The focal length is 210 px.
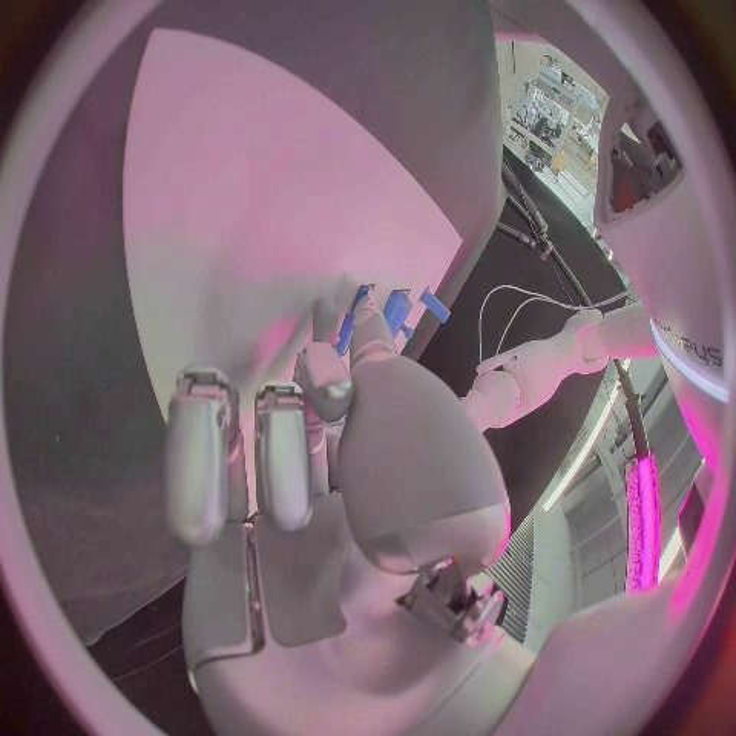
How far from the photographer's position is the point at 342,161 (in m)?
0.075

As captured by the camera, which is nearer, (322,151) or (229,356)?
(322,151)

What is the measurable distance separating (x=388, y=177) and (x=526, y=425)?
115.1 cm

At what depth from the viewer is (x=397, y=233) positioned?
0.470 feet

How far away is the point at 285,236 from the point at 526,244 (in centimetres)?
77.8

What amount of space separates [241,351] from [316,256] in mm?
55

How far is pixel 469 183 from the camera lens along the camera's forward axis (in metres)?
0.193

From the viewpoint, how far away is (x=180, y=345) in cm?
6.4

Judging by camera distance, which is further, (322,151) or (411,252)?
(411,252)

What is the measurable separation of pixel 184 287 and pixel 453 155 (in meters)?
0.209

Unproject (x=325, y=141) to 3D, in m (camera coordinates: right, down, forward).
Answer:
(-0.014, -0.073, 0.064)

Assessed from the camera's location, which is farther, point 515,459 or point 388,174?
point 515,459

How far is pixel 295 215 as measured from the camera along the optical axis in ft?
0.248

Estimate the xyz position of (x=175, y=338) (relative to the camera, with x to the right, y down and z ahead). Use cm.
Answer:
(-7.2, -0.9, 6.1)

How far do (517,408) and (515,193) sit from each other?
56.5 centimetres

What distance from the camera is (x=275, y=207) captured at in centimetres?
6.7

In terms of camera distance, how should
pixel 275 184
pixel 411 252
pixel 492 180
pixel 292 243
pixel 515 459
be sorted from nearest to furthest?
1. pixel 275 184
2. pixel 292 243
3. pixel 411 252
4. pixel 492 180
5. pixel 515 459

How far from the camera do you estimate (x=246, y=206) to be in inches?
2.28

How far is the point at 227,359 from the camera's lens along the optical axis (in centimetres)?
8.9

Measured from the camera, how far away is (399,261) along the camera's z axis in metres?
0.171

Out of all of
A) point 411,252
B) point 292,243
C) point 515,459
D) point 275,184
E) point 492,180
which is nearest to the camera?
point 275,184

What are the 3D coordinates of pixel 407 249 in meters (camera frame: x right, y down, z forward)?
(0.041, -0.083, 0.168)

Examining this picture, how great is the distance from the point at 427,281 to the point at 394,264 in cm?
11.7
